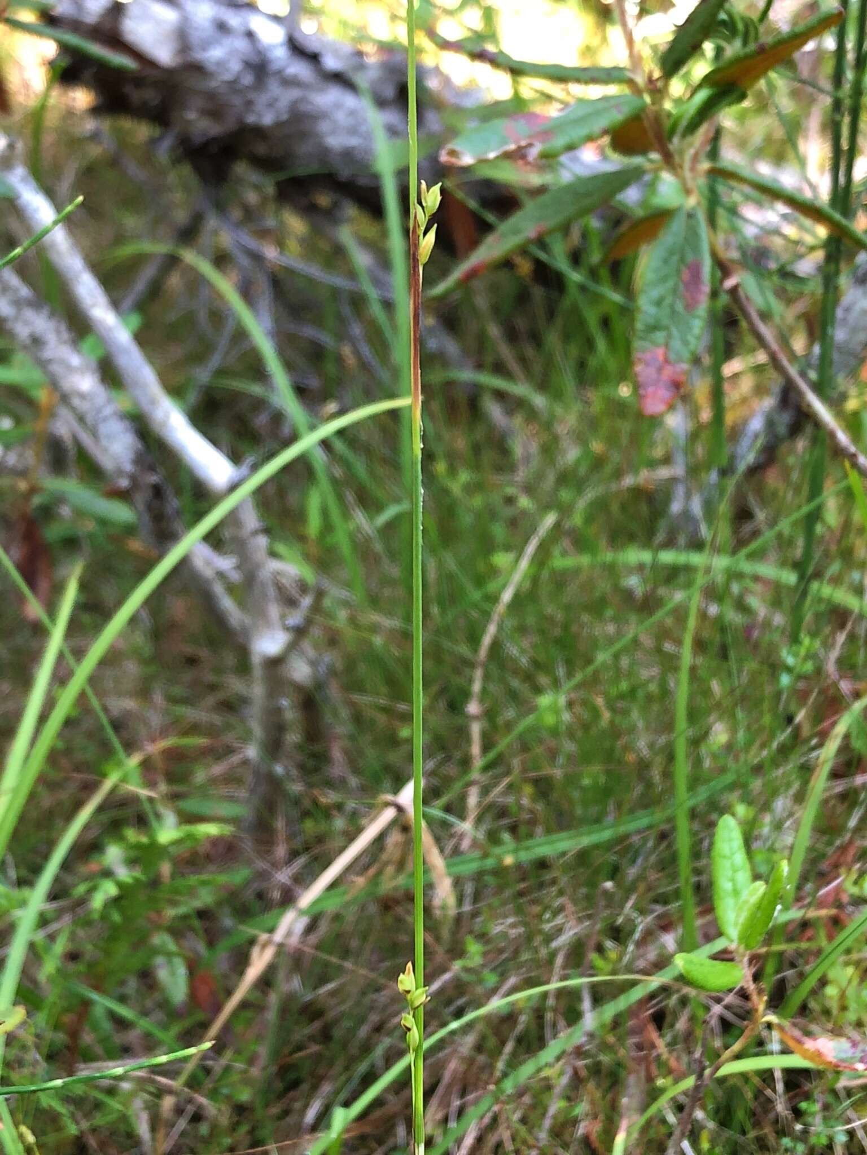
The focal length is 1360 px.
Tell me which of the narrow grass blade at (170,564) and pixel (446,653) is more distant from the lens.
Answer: pixel (446,653)
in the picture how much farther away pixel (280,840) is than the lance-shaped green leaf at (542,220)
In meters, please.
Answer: 0.041
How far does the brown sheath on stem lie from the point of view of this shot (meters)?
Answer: 0.145
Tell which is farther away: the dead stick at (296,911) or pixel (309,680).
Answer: pixel (309,680)
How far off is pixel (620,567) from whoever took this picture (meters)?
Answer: 0.283
